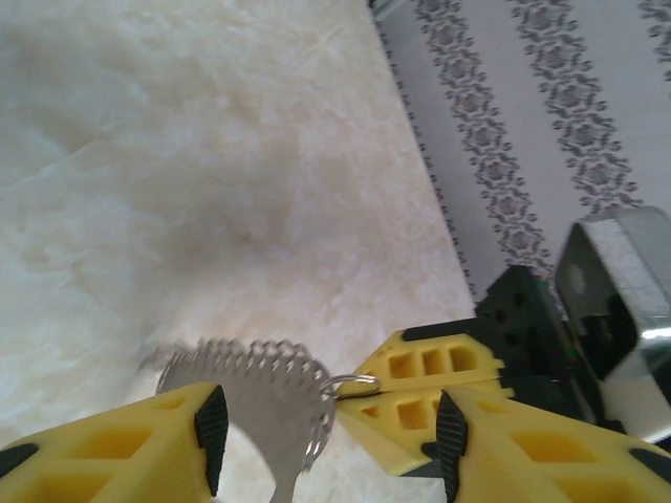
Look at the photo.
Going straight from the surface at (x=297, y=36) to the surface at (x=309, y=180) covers 19.2 centimeters.
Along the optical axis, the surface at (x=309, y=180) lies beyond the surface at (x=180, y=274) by 13.2 centimeters.
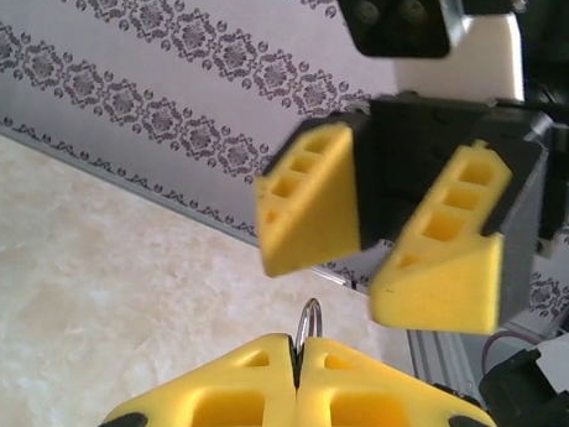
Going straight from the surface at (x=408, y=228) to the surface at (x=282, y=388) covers 8.4 centimeters.
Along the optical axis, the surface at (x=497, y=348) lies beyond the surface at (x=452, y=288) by 61.1 centimeters.
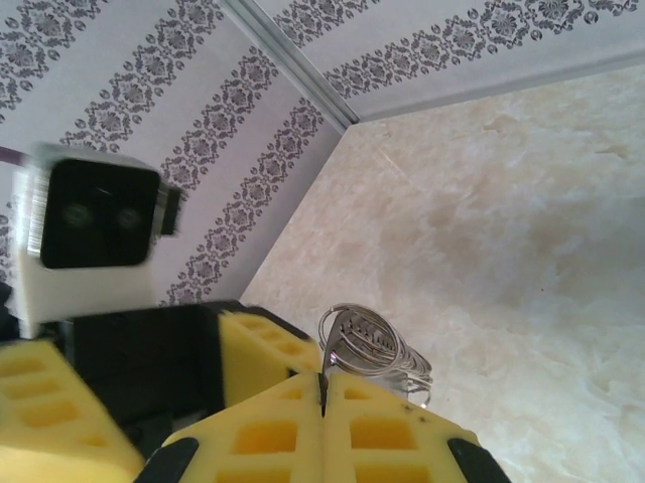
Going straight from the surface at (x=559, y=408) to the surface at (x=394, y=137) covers 48.5 centimeters.
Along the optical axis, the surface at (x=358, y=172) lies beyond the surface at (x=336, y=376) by 59.3 centimeters.
